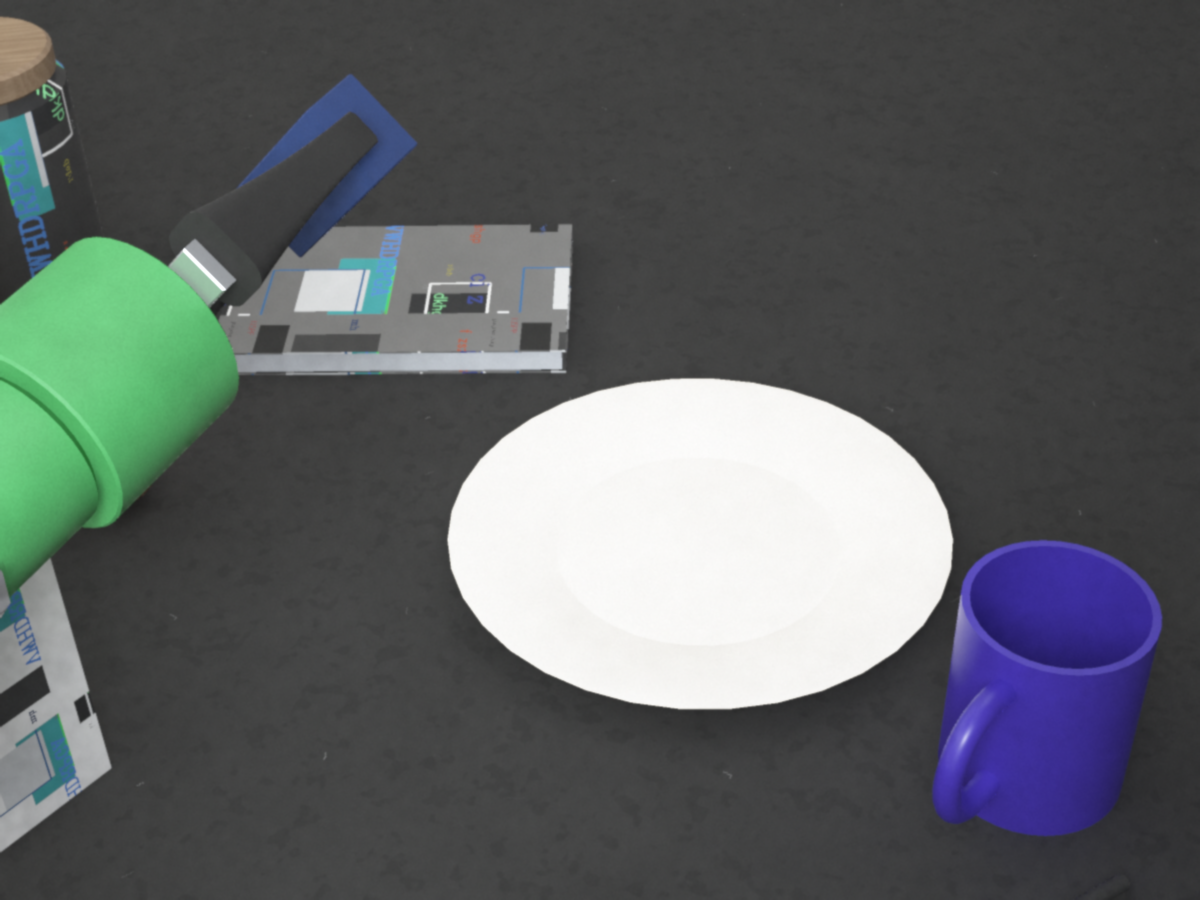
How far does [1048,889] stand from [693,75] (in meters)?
0.66

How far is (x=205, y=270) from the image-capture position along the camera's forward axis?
1.633 feet

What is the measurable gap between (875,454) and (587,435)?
13.4cm

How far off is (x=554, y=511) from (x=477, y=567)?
0.185ft

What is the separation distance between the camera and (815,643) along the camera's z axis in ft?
2.31

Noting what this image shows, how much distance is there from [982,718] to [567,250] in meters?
0.43

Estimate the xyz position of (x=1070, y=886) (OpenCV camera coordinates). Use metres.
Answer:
(0.168, 0.156, 0.618)

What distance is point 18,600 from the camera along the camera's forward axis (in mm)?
599

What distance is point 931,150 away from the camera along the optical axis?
104.8 cm

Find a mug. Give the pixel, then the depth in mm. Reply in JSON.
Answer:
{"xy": [1037, 709], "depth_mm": 598}

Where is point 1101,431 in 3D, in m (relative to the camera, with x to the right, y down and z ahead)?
(0.240, -0.009, 0.826)

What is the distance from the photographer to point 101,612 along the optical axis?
742mm

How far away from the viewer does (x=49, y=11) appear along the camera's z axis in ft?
4.06

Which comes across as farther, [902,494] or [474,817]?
[902,494]

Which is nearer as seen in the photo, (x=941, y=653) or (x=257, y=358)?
(x=941, y=653)

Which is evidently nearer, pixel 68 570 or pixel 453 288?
pixel 68 570

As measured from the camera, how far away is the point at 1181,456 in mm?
810

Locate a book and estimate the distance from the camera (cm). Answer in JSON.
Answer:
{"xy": [411, 303], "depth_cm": 90.2}

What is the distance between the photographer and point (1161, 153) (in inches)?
40.90
